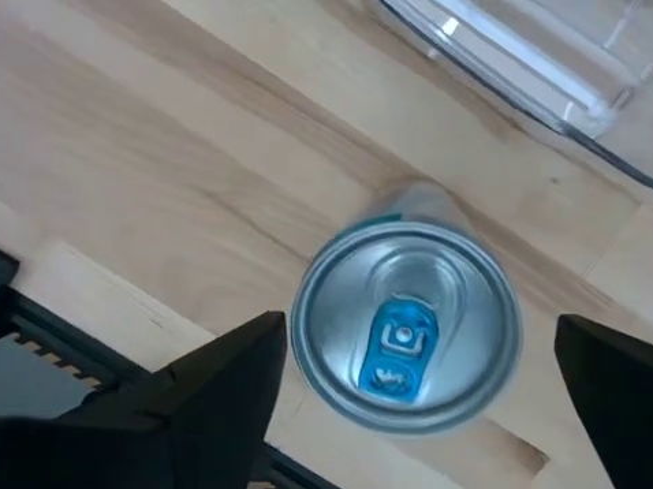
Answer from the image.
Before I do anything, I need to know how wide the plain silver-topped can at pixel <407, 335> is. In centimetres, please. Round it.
Somewhere near 5 centimetres.
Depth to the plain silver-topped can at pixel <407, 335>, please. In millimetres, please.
The plain silver-topped can at pixel <407, 335> sits about 100 millimetres away.
